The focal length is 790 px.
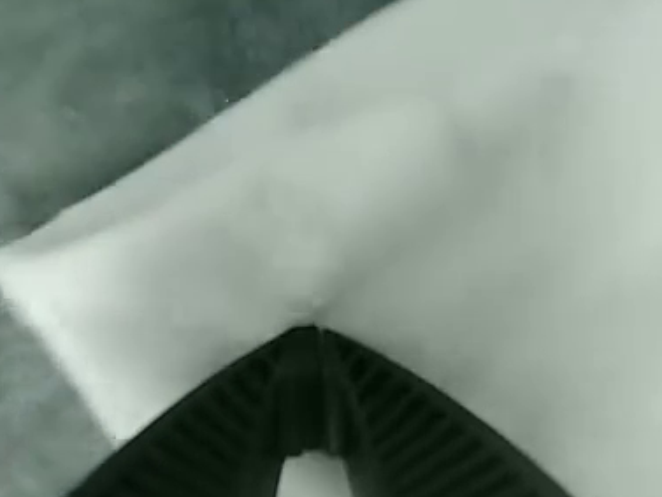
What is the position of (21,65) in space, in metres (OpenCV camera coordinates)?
(-0.047, -0.028, 0.122)

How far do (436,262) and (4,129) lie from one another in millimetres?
70

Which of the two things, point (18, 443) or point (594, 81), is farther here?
point (18, 443)

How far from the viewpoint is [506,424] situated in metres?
0.13

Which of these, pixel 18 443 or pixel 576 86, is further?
pixel 18 443

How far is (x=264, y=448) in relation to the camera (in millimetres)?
107

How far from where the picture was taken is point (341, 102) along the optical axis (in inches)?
4.72

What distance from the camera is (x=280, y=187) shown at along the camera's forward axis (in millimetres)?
120

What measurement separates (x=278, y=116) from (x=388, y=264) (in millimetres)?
28

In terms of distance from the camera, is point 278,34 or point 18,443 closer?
point 278,34

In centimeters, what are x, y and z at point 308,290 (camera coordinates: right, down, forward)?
(-0.4, 0.7, 12.4)

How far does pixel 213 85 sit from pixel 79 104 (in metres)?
0.02

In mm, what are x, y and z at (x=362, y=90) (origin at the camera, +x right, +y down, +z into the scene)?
(5, -24, 119)

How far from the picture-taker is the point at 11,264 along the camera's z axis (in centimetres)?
13.1

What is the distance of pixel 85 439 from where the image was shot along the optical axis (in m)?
0.14

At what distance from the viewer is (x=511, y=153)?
12.0 centimetres

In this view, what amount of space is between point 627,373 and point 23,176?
9.9 cm

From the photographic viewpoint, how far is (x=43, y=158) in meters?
0.13

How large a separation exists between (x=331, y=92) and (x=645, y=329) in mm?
61

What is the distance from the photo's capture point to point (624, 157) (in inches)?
4.69
